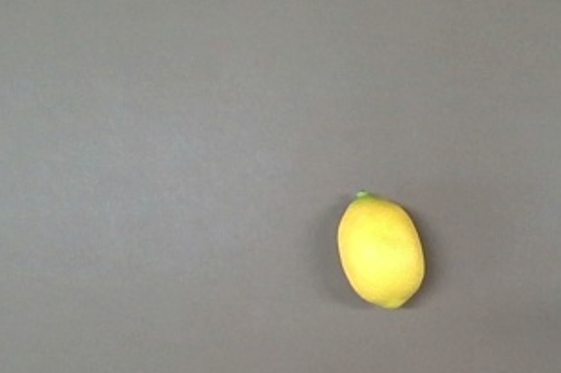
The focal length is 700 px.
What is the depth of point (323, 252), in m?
0.579
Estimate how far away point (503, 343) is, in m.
0.580
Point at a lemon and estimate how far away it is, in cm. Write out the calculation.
Position in the image: (380, 252)
Endpoints: (361, 192), (399, 306)
Span in the image = sqrt((399 - 361)**2 + (306 - 192)**2) = 120 px
True span ~ 9.1 cm
Distance from the camera = focal length * true span / span in the image = 700 * 9.1 / 120 = 53.1 cm
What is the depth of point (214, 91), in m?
0.572
